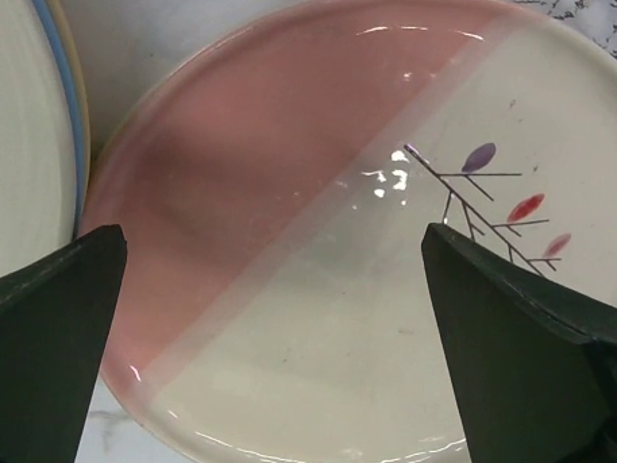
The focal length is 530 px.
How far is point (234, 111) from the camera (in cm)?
15.9
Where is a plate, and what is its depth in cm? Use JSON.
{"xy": [276, 347], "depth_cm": 20.1}
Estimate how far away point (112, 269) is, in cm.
14.1
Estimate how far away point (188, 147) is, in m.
0.163
